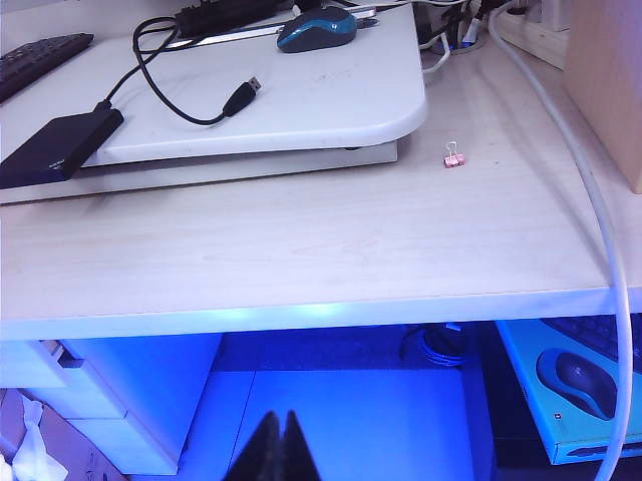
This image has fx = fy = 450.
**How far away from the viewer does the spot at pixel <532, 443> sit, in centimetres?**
52.0 centimetres, roughly.

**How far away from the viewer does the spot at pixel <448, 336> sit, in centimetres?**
110.3 centimetres, roughly.

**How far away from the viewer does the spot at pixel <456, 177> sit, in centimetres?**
38.8 centimetres, roughly.

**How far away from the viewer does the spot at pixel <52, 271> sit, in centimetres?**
39.7 centimetres, roughly.

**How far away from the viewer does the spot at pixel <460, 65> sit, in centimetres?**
57.0 centimetres, roughly.

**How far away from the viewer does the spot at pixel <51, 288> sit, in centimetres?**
37.9 centimetres, roughly.

